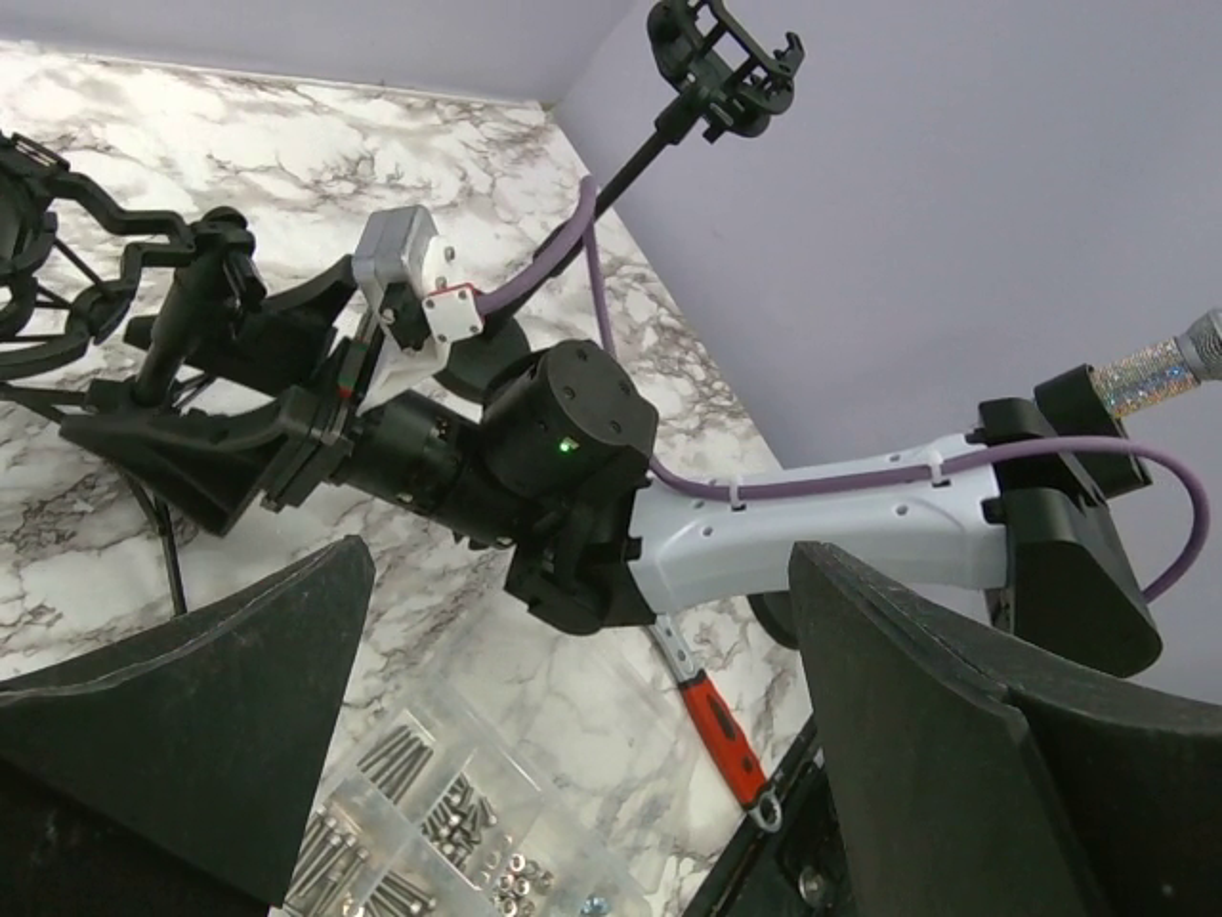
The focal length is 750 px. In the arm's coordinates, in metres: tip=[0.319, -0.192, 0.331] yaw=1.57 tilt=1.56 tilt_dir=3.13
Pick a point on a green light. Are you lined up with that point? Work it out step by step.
Green light: pixel (566, 444)
Spot straight below the gripper: (179, 840)
Offset right in the picture: about 0.061 m
Offset up in the picture: about 0.131 m
Picture right, in the arm's axes = (cos(yaw), sin(yaw)) = (cos(1.57), sin(1.57)) = (0.001, 1.000)
Picture up, in the arm's axes = (-sin(yaw), cos(yaw)) = (-1.000, 0.001)
Move = offset right * picture right + offset up * picture up = 0.061 * (0.001, 1.000) + 0.131 * (-1.000, 0.001) = (-0.131, 0.061) m
Goal = tip + move = (0.319, -0.192) + (-0.131, 0.061) = (0.188, -0.131) m
Length of the move = sqrt((-0.131)^2 + 0.061^2) = 0.145 m
Lined up (within 0.02 m)? 0.145 >= 0.02, so no
